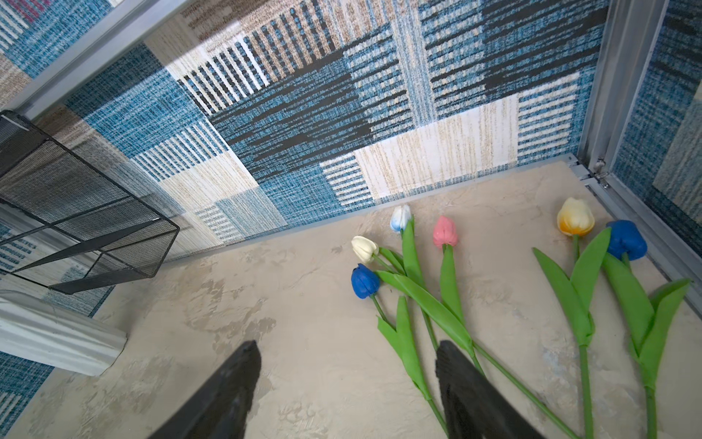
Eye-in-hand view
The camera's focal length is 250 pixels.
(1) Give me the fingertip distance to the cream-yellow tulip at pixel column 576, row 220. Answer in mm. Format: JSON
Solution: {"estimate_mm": 326}
